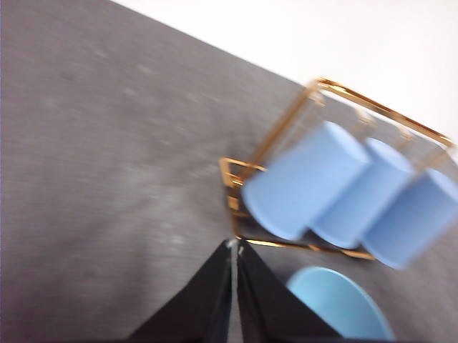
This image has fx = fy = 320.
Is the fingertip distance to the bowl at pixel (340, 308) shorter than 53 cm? Yes.
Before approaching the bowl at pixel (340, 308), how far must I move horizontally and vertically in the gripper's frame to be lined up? 10.4 cm to the right, then 17.0 cm down.
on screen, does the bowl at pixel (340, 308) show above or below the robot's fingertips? Below.
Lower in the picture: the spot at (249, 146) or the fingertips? The fingertips.
